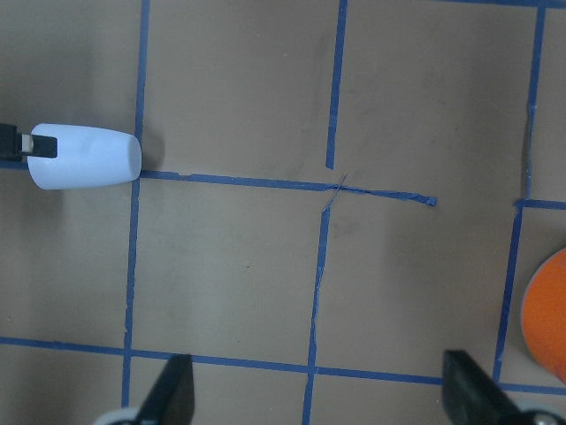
What's the distance to pixel (x=280, y=72) from the camera position? (in m)
=> 0.501 metres
What's the depth of pixel (x=33, y=85) in this frame? (in m)
=> 0.516 metres
Say the depth of pixel (x=349, y=136). (in m)
=> 0.504 metres
Is pixel (x=355, y=289) nearer than 0.9 metres to the camera or not? Answer yes or no.
=> yes
Pixel (x=216, y=54) is how far from the camera? (in m)
=> 0.502 metres
Let me know the depth of pixel (x=493, y=70). (in m)
=> 0.489 metres
I need the actual distance from pixel (x=280, y=72) to pixel (x=33, y=85), not the on-screen one. (in m)
=> 0.313 metres
How far from the camera would you say pixel (x=144, y=82) is? (in m)
=> 0.510 metres
